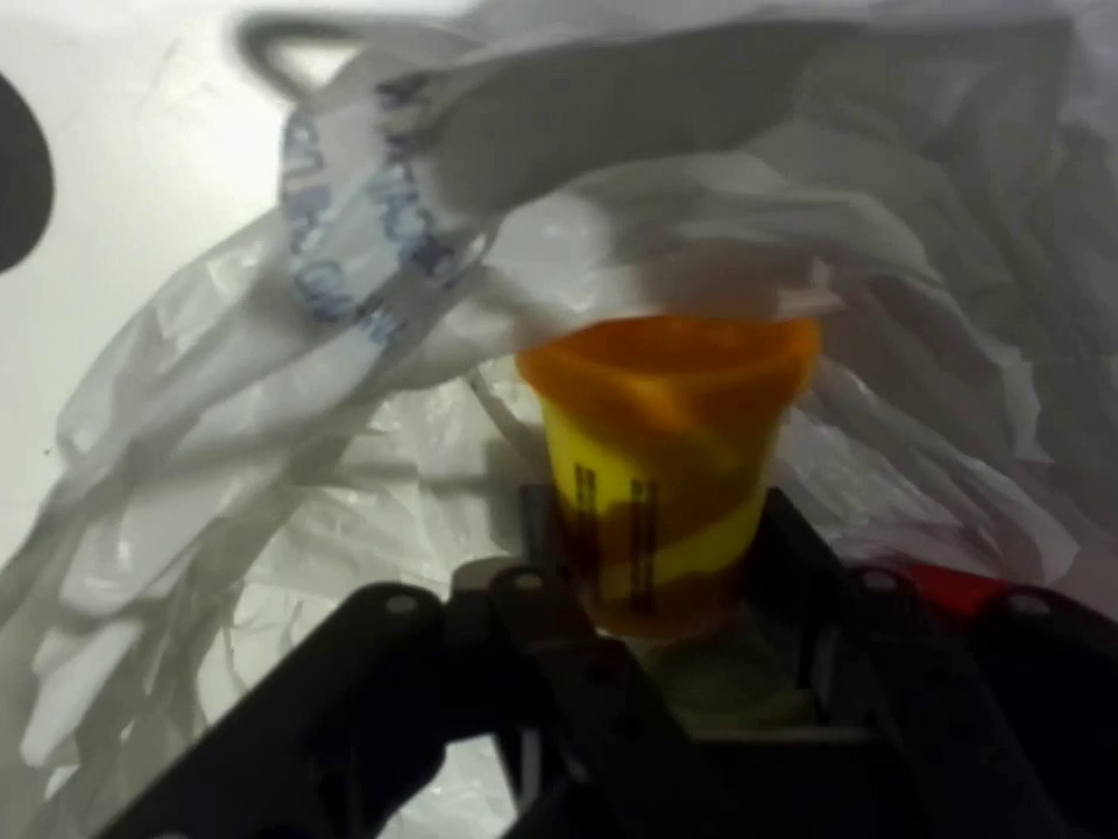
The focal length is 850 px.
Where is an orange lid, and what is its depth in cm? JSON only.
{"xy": [666, 387], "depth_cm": 12.6}
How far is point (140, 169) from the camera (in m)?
0.17
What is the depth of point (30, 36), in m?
0.16
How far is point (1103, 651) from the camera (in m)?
0.11
